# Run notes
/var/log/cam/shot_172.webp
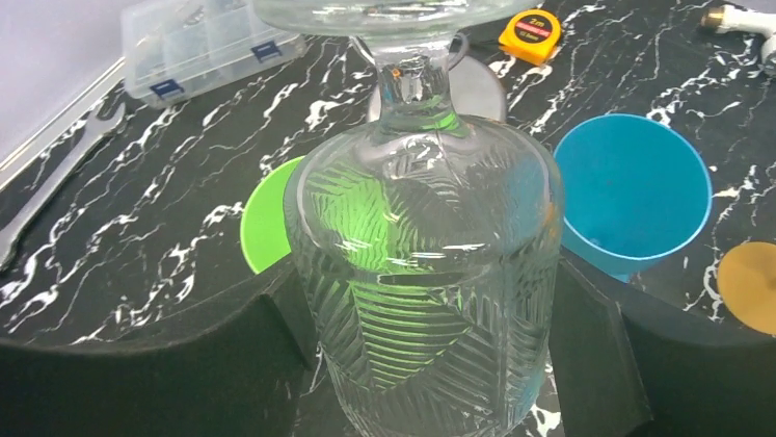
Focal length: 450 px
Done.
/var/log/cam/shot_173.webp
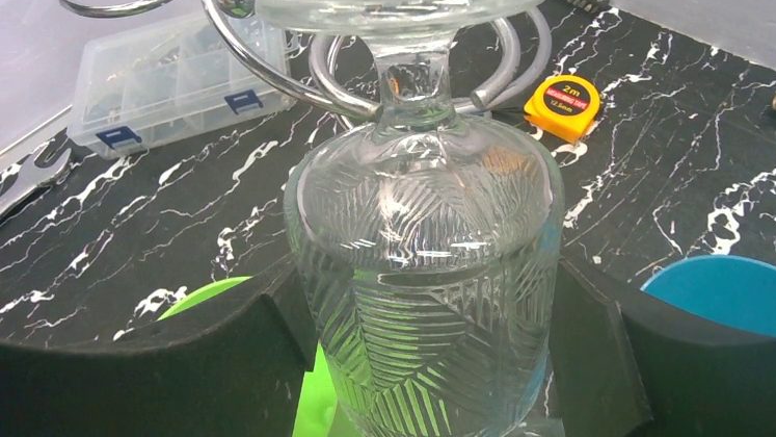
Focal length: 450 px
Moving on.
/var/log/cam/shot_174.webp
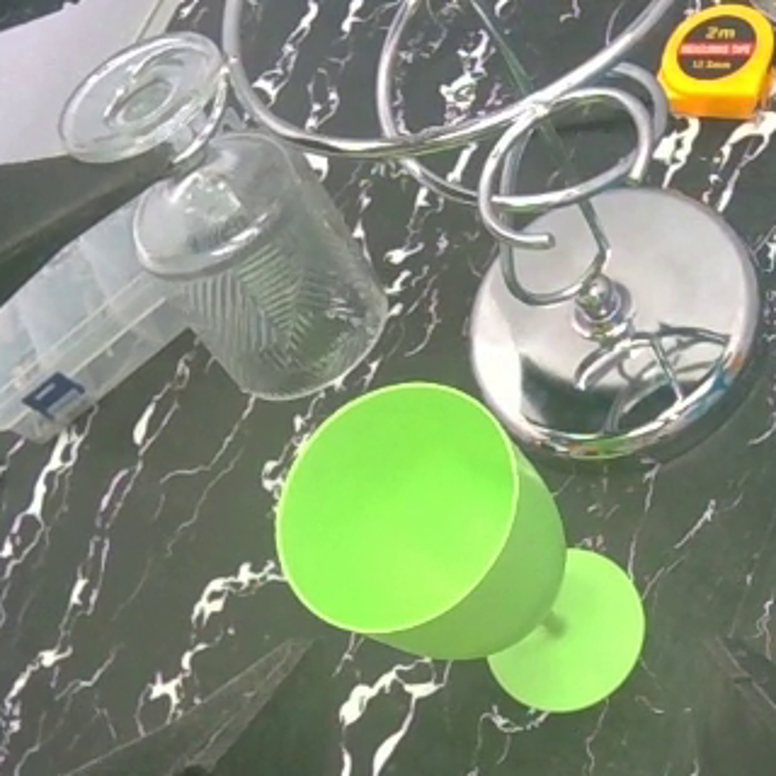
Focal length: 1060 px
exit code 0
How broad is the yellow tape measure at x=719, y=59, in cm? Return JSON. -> {"value_cm": 5.6}
